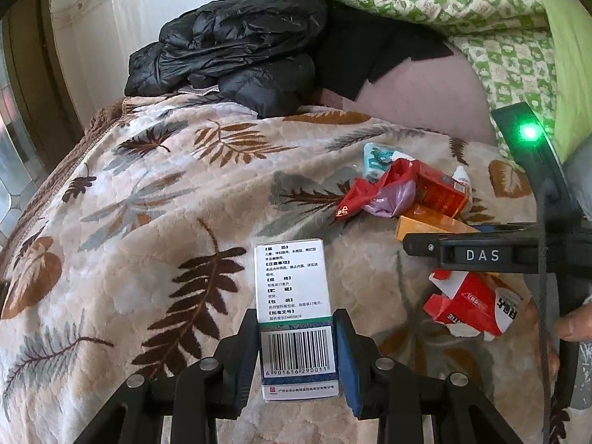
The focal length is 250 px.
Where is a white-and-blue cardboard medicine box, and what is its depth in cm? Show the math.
Location: (294, 302)
Opposite edges: (257, 322), (333, 318)
Size in pixels = √((333 − 257)² + (322 − 318)²) = 76 px
True size ≈ 3.4 cm
Distance from the camera = focal length × true size ÷ size in pixels = 250 × 3.4 ÷ 76 = 11.2 cm
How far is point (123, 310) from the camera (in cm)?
16.1
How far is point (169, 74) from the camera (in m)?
0.369
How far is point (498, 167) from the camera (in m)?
0.334
